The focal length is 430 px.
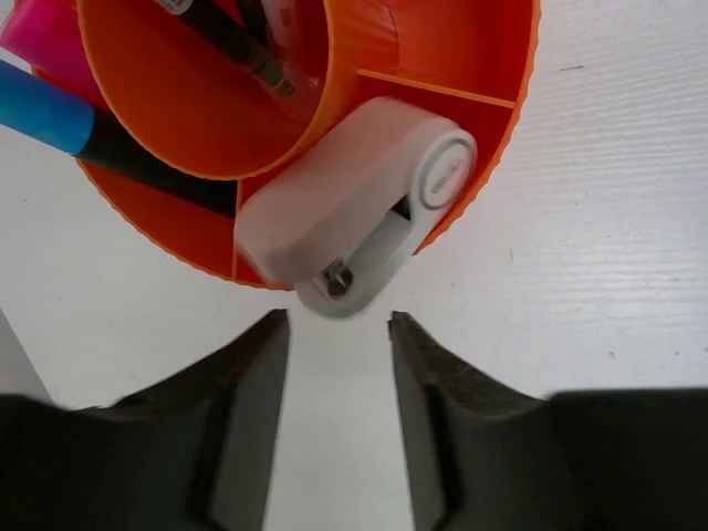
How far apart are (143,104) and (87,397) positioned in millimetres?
323

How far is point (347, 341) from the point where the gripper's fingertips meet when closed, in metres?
0.117

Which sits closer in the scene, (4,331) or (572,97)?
(572,97)

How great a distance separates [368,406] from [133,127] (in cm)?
22.3

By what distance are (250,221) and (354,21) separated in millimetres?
53

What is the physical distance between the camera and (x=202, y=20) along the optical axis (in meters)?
0.110

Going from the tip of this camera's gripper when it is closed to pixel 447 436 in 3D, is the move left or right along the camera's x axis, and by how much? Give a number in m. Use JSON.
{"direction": "right", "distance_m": 0.019}

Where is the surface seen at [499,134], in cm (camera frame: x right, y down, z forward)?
(3.8, -3.6, 11.4)

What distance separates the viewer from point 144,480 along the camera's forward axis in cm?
5.6

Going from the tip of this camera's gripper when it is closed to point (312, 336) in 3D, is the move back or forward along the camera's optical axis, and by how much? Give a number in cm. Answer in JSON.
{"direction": "forward", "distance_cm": 11.9}

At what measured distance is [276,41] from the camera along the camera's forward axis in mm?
124

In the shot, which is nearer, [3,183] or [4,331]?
[3,183]

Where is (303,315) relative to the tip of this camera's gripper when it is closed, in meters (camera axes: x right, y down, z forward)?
(-0.027, 0.011, 0.114)

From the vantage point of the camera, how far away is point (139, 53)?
4.33 inches

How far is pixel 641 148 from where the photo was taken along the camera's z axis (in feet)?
0.606

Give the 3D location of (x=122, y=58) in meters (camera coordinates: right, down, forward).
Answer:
(-0.058, -0.053, 0.107)

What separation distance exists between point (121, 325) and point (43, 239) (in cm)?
7.6

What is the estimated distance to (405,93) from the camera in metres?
0.121

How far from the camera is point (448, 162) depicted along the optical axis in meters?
0.110

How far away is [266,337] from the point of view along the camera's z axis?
0.114 metres

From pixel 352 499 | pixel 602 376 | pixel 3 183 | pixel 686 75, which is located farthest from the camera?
pixel 352 499

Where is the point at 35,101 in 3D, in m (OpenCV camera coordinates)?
(-0.089, -0.047, 0.118)

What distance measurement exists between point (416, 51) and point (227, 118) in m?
0.090

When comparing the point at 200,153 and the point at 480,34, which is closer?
the point at 200,153

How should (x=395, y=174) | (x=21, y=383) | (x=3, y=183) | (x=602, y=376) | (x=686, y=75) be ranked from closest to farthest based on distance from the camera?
(x=395, y=174)
(x=686, y=75)
(x=602, y=376)
(x=3, y=183)
(x=21, y=383)

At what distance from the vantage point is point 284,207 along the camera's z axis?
0.316 ft

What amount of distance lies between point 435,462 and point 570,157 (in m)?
0.168
